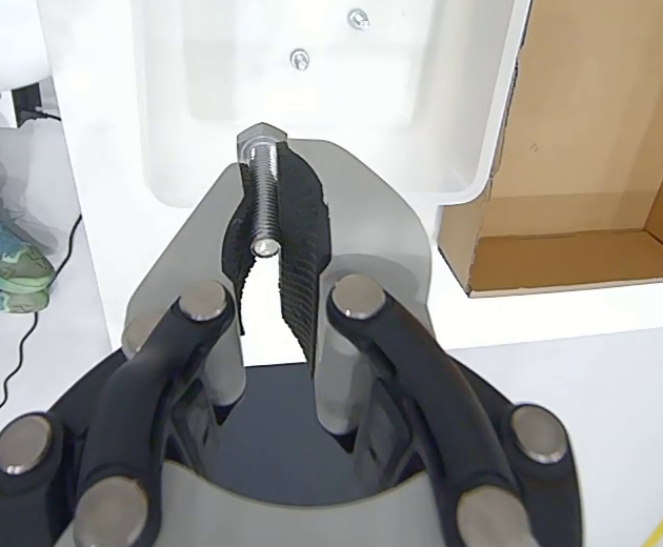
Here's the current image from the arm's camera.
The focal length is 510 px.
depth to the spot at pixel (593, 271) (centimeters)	42.2
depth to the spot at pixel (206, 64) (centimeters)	31.9
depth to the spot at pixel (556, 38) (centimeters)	34.6
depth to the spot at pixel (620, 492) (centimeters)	242.8
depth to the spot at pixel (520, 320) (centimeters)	52.7
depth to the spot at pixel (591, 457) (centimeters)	220.0
